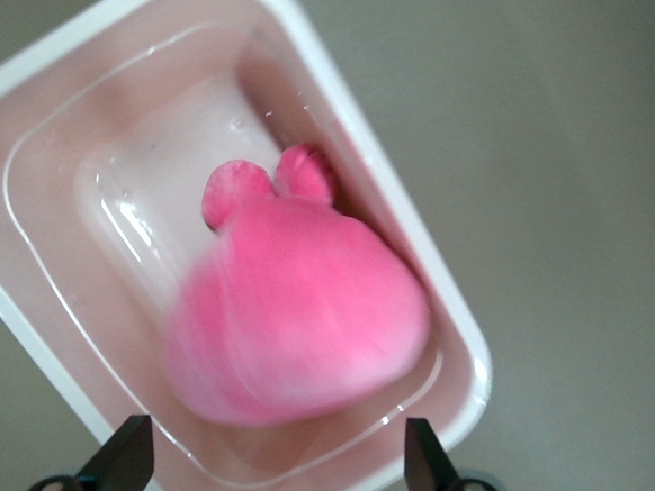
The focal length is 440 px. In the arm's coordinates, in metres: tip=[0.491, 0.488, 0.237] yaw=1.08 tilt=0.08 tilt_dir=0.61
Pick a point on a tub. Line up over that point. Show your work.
Tub: at (17, 147)
Where the gripper would land: (280, 344)
Error right in the image ≈ -0.181 m
Error up in the image ≈ 0.127 m
Image right, in the arm's axes = (cos(yaw), sin(yaw)) = (cos(1.08), sin(1.08)) = (0.471, 0.882)
Image up, in the arm's axes = (-sin(yaw), cos(yaw)) = (-0.882, 0.471)
Move = error right * image right + error up * image up = -0.181 * (0.471, 0.882) + 0.127 * (-0.882, 0.471) = (-0.197, -0.100) m
Goal = tip + move = (0.491, 0.488) + (-0.197, -0.100) = (0.294, 0.388) m
Length of the move = sqrt((-0.197)^2 + (-0.100)^2) = 0.221 m
Already lined up (within 0.02 m)? 0.221 >= 0.02, so no
